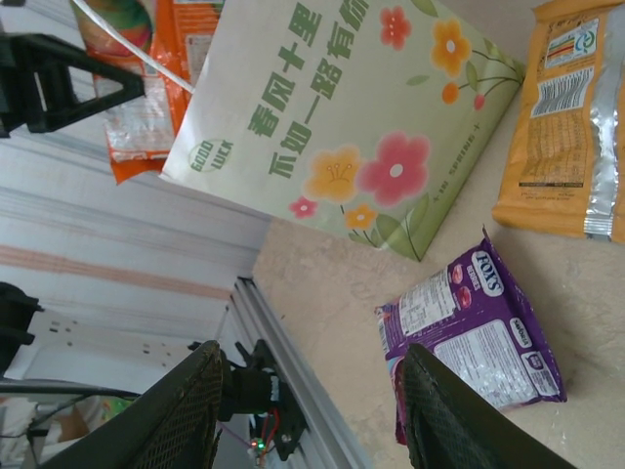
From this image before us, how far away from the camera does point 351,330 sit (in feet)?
1.54

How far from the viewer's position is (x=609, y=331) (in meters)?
0.25

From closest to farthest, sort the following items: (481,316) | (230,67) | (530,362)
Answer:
(230,67), (530,362), (481,316)

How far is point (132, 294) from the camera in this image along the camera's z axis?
2.569 feet

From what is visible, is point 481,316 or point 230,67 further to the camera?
point 481,316

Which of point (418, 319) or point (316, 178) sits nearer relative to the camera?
point (316, 178)

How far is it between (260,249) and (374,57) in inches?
24.92

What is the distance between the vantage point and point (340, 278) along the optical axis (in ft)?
1.70

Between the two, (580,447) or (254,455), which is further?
(254,455)

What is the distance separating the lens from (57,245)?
69.6 centimetres

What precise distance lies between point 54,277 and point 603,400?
2.667 feet

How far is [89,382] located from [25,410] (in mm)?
424

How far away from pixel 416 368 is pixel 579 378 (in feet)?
0.79

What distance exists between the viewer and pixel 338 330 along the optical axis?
495 millimetres

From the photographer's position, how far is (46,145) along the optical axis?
0.64m

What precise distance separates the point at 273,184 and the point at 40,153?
553 millimetres

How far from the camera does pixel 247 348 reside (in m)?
0.72

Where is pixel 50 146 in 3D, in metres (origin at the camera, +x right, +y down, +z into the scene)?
(-0.437, -0.145, 0.641)

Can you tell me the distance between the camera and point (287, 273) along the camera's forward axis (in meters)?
0.65

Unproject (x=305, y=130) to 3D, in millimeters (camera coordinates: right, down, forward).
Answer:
(-4, -73, 277)

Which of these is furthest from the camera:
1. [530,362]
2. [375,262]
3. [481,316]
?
[375,262]

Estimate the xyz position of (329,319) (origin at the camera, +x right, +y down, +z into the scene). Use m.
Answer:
(0.026, 0.116, 0.516)

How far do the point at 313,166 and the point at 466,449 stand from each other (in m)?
0.25
